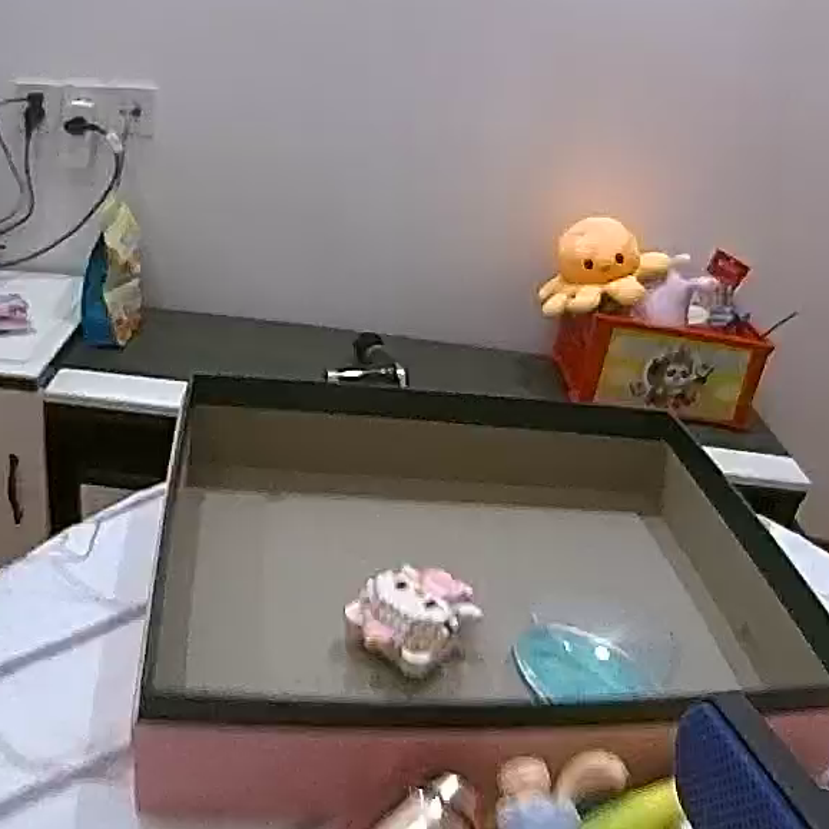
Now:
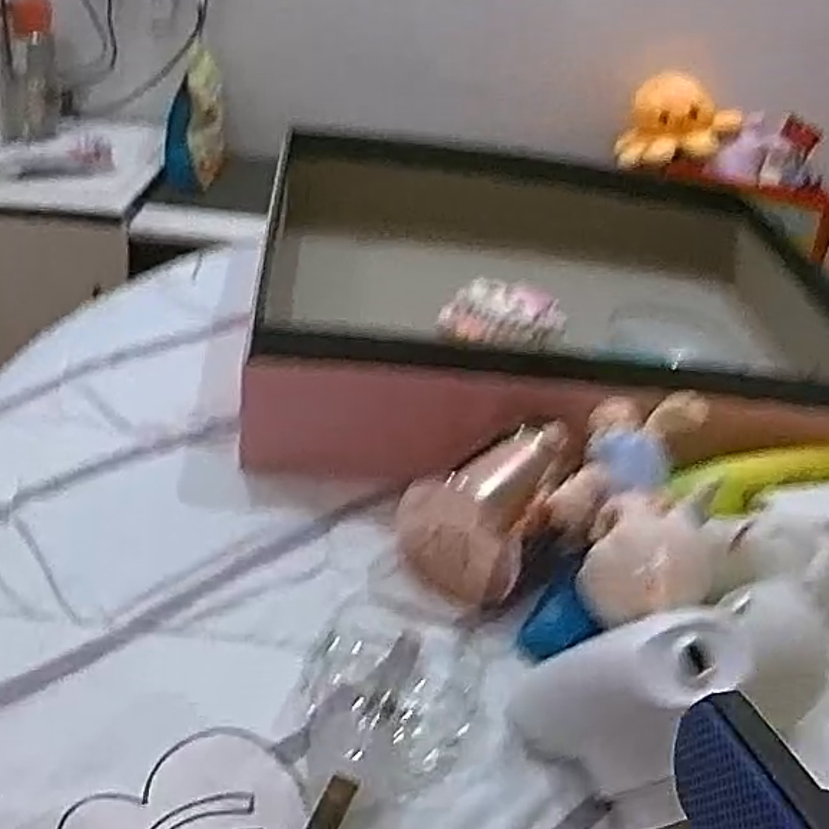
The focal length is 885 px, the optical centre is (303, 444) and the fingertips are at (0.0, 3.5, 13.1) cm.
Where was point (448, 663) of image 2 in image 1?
out of view
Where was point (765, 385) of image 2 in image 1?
[690, 707]
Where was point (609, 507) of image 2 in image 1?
out of view
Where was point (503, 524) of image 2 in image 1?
out of view
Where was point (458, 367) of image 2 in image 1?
[360, 724]
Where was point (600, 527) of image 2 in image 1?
out of view
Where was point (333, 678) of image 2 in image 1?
out of view
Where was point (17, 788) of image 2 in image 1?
out of view
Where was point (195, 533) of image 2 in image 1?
out of view
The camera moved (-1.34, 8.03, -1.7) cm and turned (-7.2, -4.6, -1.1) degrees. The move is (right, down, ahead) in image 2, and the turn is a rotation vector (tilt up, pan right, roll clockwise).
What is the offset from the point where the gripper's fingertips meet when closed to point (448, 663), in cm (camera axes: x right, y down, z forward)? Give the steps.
Match in image 1: out of view, so can't triangulate
Depth ≈ 24.7 cm
Right of the camera ≈ 4.2 cm
Down from the camera ≈ 6.3 cm
Offset = (right, down, depth) − fingertips = (4.2, 6.3, 24.7) − (0.0, 3.5, 13.1) = (4.2, 2.8, 11.6) cm
Between the fingers? no
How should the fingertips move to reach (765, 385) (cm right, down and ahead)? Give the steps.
Match in image 1: (690, 707)
Lens distortion: too large to triangulate
Depth ≈ 29.1 cm
Right of the camera ≈ 16.8 cm
Down from the camera ≈ -2.1 cm
Offset = (right, down, depth) − fingertips = (16.8, -2.1, 29.1) − (0.0, 3.5, 13.1) = (16.8, -5.6, 16.0) cm
Between the fingers? no
